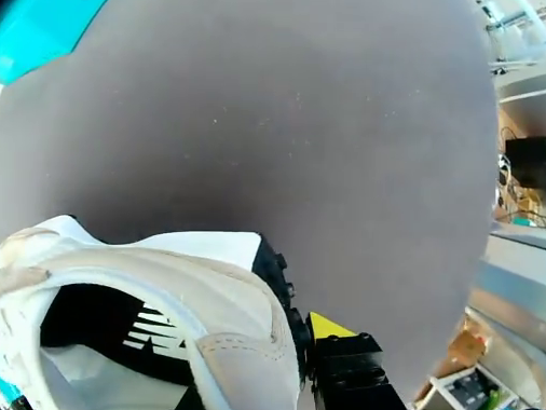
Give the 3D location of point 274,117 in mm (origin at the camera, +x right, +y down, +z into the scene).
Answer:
(0, -78, 193)

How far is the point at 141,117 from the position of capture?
183 mm

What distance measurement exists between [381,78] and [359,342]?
24.1 cm

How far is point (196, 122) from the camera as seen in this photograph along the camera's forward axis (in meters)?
0.188

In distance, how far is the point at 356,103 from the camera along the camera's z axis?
197 mm

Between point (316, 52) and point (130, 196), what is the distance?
22.9 cm

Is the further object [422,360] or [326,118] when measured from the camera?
[422,360]

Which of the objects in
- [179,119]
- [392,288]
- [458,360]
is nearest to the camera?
[179,119]

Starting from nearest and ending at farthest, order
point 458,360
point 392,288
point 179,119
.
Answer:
point 179,119 → point 392,288 → point 458,360

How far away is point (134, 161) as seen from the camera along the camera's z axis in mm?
186

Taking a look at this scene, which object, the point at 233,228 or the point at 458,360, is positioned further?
the point at 458,360

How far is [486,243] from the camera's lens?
221 millimetres

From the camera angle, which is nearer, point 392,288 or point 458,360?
point 392,288

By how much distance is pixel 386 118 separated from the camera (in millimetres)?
199

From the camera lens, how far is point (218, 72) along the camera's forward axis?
0.186m

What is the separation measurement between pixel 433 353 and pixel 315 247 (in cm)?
27.5

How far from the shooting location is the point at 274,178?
0.643ft

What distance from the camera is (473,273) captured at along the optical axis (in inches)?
8.75

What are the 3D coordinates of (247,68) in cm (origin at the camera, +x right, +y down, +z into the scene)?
(-2.6, -12.9, 18.8)

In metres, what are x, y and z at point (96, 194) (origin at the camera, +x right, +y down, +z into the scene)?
(-0.182, -0.016, 0.184)

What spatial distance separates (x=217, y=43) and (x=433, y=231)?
12.08 inches

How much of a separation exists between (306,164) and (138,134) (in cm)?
16.2

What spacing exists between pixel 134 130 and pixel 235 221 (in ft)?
0.447
